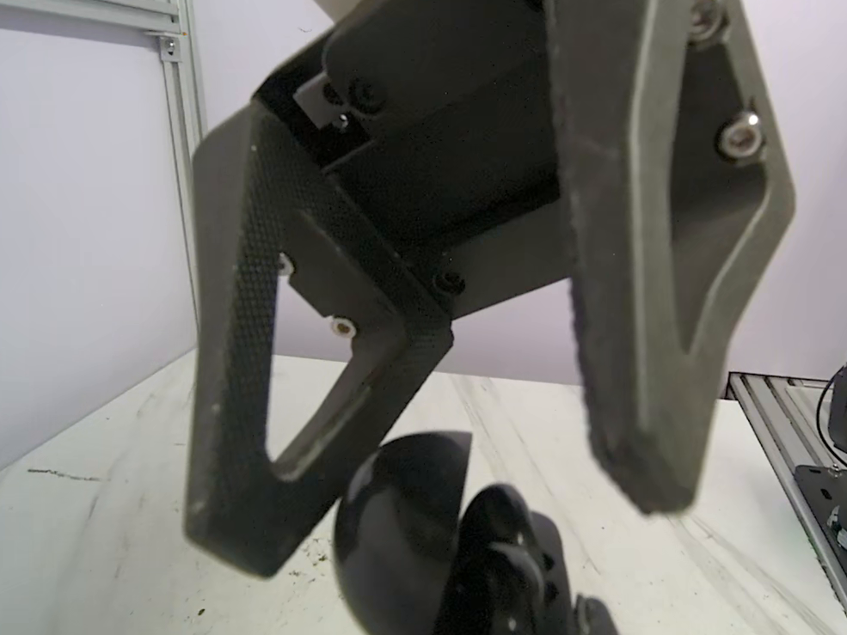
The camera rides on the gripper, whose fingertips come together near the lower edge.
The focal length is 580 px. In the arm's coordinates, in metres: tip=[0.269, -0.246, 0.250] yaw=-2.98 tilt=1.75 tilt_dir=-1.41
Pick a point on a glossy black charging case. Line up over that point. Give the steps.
Glossy black charging case: at (503, 601)
Going straight down, the gripper lands at: (511, 633)
Gap right in the picture ≈ -0.002 m
Gap up in the picture ≈ -0.012 m, ignoring height (the point only appears above the landing spot because of the viewpoint)
Picture right, in the arm's axes = (cos(yaw), sin(yaw)) = (cos(-2.98), sin(-2.98)) = (-0.987, -0.161)
Picture up, in the arm's axes = (-sin(yaw), cos(yaw)) = (0.161, -0.987)
Move = gap right × picture right + gap up × picture up = -0.002 × (-0.987, -0.161) + (-0.012) × (0.161, -0.987) = (0.000, 0.012) m
Target = tip + move = (0.269, -0.246) + (0.000, 0.012) = (0.269, -0.234) m
Length of the move = √(0.000² + 0.012²) = 0.012 m
Already lined up (within 0.02 m)? 0.012 < 0.02, so yes
